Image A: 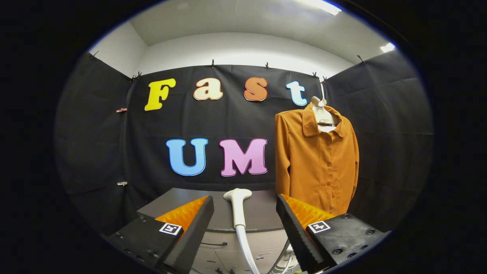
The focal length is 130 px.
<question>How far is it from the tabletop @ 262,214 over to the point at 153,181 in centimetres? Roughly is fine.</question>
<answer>That's roughly 95 centimetres.</answer>
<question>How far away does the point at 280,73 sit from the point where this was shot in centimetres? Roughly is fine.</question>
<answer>It's 112 centimetres away.</answer>
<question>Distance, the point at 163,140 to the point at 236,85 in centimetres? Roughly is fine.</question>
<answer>Just about 78 centimetres.</answer>
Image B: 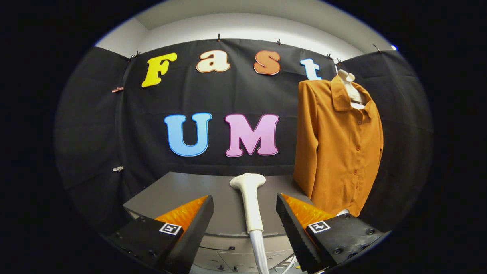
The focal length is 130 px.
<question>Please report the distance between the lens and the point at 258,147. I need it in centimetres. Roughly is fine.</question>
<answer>Close to 87 centimetres.</answer>
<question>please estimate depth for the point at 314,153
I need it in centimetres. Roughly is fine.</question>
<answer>About 32 centimetres.</answer>
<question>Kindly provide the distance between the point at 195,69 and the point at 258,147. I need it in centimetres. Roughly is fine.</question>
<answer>79 centimetres or so.</answer>
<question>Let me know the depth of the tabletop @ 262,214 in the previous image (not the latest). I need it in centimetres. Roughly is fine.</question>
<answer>Estimated at 37 centimetres.</answer>
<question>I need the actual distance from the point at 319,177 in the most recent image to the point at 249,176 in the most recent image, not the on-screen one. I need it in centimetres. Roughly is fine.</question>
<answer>Best guess: 23 centimetres.</answer>
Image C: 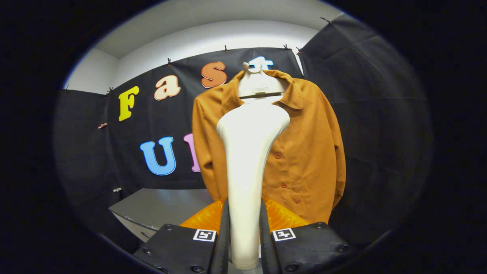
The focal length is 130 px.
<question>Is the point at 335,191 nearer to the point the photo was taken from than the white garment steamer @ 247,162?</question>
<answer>Nope.</answer>
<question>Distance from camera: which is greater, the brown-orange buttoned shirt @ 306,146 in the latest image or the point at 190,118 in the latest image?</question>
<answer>The point at 190,118 in the latest image is deeper.</answer>
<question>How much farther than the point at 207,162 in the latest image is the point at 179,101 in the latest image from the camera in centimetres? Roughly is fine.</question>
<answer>Around 53 centimetres deeper.</answer>
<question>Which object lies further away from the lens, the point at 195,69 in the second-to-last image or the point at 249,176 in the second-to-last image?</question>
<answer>The point at 195,69 in the second-to-last image sits farther back.</answer>
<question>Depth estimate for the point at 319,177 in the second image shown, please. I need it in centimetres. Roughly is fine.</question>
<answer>32 centimetres from the camera.</answer>
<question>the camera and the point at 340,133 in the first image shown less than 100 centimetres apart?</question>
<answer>Yep.</answer>
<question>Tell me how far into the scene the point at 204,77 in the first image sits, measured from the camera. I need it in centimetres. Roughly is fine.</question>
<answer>Somewhere near 100 centimetres.</answer>
